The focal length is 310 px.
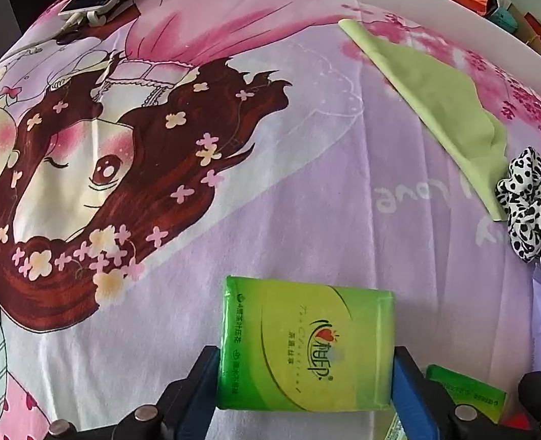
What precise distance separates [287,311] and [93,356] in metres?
0.089

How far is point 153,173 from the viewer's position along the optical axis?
0.153m

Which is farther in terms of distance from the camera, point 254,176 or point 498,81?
point 498,81

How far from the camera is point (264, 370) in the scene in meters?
0.095

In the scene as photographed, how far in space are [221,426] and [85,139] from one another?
0.171 m

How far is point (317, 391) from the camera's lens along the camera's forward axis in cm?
9.3

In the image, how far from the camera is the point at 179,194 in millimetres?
148

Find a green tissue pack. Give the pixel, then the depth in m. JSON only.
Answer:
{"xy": [304, 344], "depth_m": 0.099}

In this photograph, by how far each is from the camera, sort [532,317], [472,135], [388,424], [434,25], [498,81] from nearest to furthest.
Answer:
[388,424]
[532,317]
[472,135]
[498,81]
[434,25]

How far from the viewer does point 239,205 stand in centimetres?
14.6

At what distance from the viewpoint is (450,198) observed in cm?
16.1

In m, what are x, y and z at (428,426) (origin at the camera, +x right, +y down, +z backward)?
(0.041, 0.052, -0.060)

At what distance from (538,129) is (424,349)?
26.0 centimetres

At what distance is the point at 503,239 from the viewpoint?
0.152 metres

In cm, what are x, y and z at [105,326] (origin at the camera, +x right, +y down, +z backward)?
(-7.4, 4.3, -11.8)

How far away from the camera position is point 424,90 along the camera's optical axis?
200 millimetres

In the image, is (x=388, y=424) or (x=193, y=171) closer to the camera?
(x=388, y=424)

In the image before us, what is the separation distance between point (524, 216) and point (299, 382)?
5.69 inches
